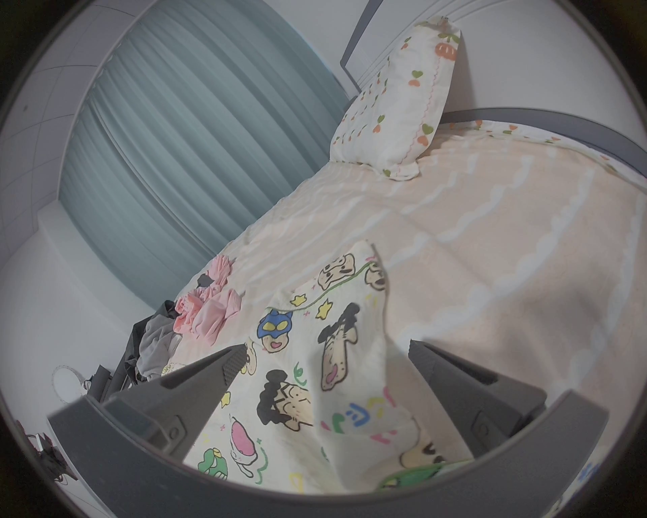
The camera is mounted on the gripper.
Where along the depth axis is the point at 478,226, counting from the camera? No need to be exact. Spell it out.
one hundred thirty millimetres
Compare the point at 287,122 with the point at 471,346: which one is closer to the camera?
the point at 471,346
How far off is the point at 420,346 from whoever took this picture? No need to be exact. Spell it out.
seventy-eight millimetres
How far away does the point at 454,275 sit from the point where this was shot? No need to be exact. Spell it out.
one hundred fourteen millimetres
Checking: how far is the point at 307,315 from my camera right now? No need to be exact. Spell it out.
one hundred seventy-seven millimetres
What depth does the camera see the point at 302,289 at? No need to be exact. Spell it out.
two hundred twenty-one millimetres
